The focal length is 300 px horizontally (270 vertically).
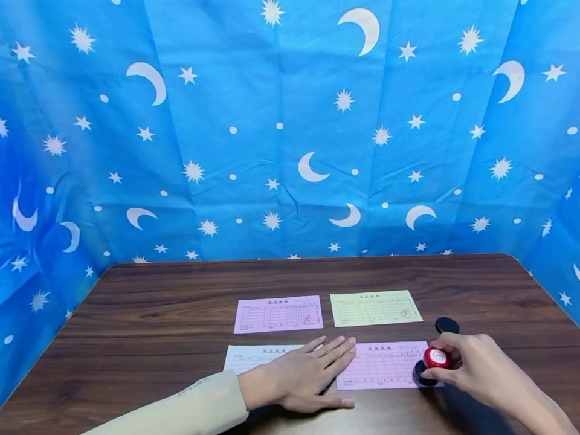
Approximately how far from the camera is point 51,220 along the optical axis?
59.2cm

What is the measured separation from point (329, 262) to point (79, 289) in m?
0.560

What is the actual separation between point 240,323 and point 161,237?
30.0cm

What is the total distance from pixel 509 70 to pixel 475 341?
1.637 feet

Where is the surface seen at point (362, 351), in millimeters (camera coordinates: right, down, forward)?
(128, 263, 522)

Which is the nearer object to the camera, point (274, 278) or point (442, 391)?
point (442, 391)

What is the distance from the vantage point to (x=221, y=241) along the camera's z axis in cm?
71.4

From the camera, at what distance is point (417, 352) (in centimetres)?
51.5

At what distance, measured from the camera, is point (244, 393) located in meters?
0.385

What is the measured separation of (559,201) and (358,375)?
55.5 centimetres

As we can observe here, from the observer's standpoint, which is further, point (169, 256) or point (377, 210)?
point (169, 256)

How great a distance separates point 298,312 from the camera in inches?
23.69

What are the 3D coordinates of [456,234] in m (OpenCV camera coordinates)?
(0.393, 0.044, 0.683)

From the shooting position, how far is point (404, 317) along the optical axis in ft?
1.886

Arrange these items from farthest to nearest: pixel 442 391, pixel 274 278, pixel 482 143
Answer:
pixel 274 278 > pixel 482 143 > pixel 442 391

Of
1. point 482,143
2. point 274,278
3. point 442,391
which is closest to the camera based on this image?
point 442,391

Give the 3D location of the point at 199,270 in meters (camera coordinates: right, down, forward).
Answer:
(-0.219, 0.143, 0.735)

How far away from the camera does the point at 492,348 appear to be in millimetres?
362

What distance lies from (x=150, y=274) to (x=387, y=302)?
1.817 ft

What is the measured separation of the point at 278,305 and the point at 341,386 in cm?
20.1

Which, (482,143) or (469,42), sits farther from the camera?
(482,143)

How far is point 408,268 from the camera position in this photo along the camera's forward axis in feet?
2.303

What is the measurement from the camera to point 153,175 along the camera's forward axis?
2.041 feet
